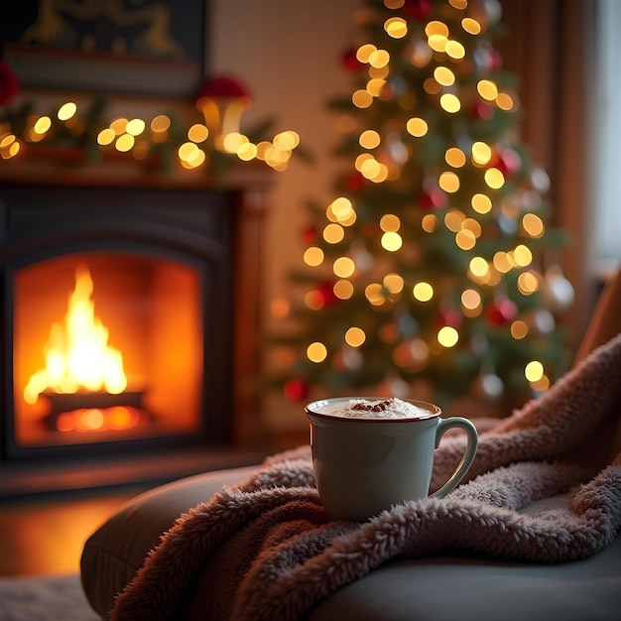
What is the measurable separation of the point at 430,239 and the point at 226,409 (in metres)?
1.04

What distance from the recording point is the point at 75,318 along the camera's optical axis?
3510 millimetres

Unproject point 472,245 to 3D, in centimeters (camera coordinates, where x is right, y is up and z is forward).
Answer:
(60, 24, 338)

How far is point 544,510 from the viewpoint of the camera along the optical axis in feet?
3.56

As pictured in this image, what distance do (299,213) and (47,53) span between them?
3.98 feet

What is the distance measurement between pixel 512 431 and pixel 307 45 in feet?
9.62

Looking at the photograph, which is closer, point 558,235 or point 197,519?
point 197,519

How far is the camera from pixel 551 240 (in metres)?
3.43

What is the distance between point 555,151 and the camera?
399 centimetres

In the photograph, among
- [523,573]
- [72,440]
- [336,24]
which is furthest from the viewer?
[336,24]

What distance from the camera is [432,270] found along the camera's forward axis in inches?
131

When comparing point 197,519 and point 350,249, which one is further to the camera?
point 350,249

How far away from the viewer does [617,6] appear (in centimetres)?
375

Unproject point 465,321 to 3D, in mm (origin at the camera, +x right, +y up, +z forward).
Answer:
(572, -42, 3383)

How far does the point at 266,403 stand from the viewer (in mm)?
3975

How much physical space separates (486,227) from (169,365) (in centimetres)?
136

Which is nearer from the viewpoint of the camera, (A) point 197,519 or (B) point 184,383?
(A) point 197,519

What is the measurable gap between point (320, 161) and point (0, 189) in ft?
4.58

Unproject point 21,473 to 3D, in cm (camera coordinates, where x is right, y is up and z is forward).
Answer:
(-100, -56, 317)

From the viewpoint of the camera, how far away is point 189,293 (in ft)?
11.7

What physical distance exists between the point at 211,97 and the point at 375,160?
2.21ft

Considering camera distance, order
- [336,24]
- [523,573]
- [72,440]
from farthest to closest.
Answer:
[336,24] → [72,440] → [523,573]

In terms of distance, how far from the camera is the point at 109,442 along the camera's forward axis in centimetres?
338
